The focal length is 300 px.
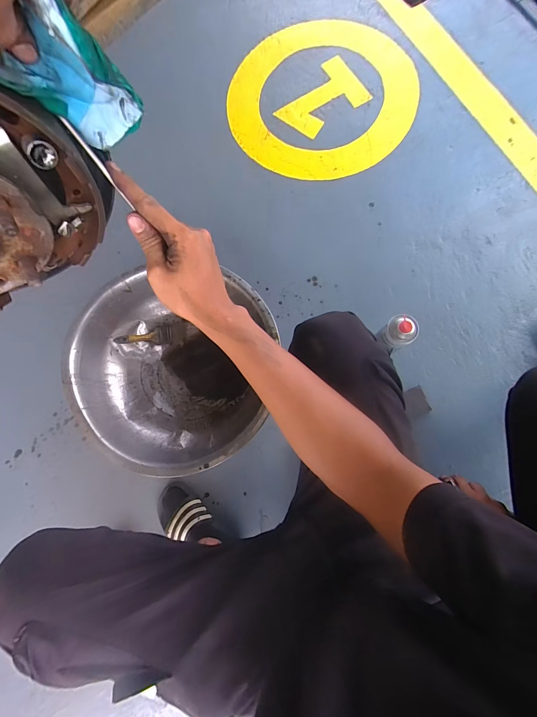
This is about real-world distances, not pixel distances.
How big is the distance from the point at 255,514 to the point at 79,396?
0.52 metres

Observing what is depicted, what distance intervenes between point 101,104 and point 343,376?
337 mm

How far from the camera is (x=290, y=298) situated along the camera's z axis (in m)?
0.86

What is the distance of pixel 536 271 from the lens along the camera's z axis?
788 millimetres

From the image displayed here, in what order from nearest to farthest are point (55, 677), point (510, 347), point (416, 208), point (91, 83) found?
point (91, 83) < point (55, 677) < point (510, 347) < point (416, 208)

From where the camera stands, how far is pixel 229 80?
968 millimetres

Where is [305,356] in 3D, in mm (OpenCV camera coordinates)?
(46, -3, 372)

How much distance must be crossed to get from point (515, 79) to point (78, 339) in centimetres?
137.7

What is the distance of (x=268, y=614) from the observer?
0.36 metres

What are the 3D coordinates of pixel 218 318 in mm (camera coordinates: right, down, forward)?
(-52, -42, 313)

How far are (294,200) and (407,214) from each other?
32.9 cm

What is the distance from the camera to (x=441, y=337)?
80.6 centimetres

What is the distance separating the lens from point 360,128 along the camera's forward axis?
89.8 centimetres

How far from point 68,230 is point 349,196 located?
79.7 centimetres

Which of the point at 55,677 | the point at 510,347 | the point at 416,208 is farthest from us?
the point at 416,208

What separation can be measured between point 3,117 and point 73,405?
23.78 inches

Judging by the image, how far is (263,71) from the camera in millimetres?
957

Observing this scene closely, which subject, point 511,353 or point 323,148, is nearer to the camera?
point 511,353

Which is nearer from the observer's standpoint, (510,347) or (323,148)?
(510,347)

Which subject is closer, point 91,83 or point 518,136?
point 91,83

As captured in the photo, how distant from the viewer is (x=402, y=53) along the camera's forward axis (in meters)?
0.89

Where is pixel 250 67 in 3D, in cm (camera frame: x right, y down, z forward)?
(-6.0, -93.9, 96.4)

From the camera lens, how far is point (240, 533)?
30.20 inches
